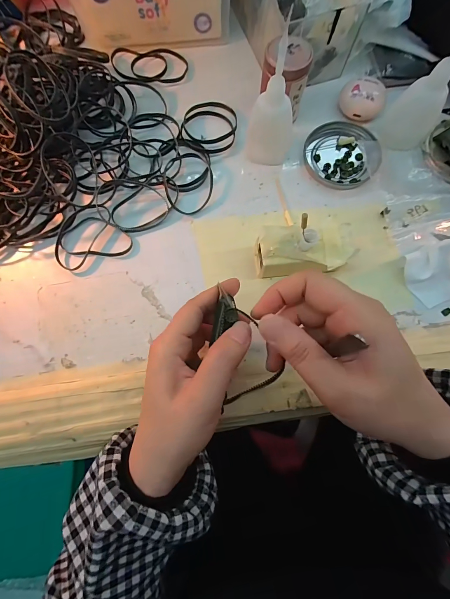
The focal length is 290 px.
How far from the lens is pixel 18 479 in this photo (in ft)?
1.42

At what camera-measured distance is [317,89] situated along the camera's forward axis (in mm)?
354

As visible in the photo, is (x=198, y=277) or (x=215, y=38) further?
(x=215, y=38)

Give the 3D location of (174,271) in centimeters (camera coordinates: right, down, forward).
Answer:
(-5.1, -2.8, 29.1)

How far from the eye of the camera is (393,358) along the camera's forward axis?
0.508 ft

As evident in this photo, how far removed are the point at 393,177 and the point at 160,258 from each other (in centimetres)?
25.2

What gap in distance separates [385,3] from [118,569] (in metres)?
0.57

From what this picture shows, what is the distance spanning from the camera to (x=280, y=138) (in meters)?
0.29

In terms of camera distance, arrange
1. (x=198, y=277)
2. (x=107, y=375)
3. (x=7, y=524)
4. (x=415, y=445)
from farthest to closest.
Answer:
(x=7, y=524) → (x=198, y=277) → (x=107, y=375) → (x=415, y=445)

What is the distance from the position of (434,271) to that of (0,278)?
41.9 centimetres

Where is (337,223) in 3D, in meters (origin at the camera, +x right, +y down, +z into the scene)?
(0.102, -0.069, 0.268)

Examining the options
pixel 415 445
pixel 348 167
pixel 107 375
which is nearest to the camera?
pixel 415 445

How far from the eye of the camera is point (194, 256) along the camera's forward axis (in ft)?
0.97

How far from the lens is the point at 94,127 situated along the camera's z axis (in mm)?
326

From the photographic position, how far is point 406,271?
0.28 metres

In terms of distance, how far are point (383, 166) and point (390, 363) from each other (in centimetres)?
24.6

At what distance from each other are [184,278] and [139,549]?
217 mm

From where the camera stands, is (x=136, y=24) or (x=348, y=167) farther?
(x=136, y=24)

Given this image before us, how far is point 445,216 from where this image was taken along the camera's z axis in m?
0.30

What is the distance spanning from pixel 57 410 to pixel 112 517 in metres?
0.12

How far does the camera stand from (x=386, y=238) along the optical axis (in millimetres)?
293

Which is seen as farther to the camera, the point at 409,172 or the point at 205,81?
the point at 205,81

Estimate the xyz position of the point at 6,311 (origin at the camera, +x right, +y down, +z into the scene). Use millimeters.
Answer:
(-214, 12, 281)
